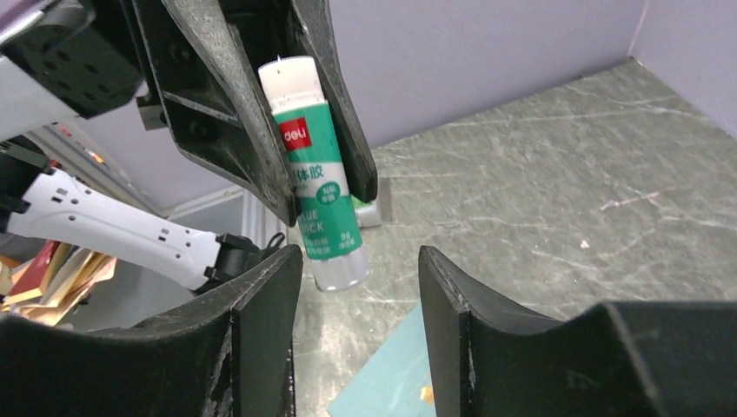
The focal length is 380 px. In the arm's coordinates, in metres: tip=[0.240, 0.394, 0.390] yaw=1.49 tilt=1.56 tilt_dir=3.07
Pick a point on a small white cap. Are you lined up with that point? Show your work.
Small white cap: at (290, 80)
Going straight down, the gripper lands at: (360, 254)
Error right in the image: about -0.001 m
Error up in the image: about 0.019 m
Image right, in the arm's axes = (cos(yaw), sin(yaw)) = (cos(1.49), sin(1.49)) = (0.081, 0.997)
Image up, in the arm's axes = (-sin(yaw), cos(yaw)) = (-0.997, 0.081)
Move = error right * image right + error up * image up = -0.001 * (0.081, 0.997) + 0.019 * (-0.997, 0.081) = (-0.019, 0.001) m
New position = tip + move = (0.240, 0.394) + (-0.019, 0.001) = (0.221, 0.395) m
Length of the move = sqrt((-0.019)^2 + 0.001^2) = 0.019 m
Lined up (within 0.02 m)? 0.019 < 0.02, so yes
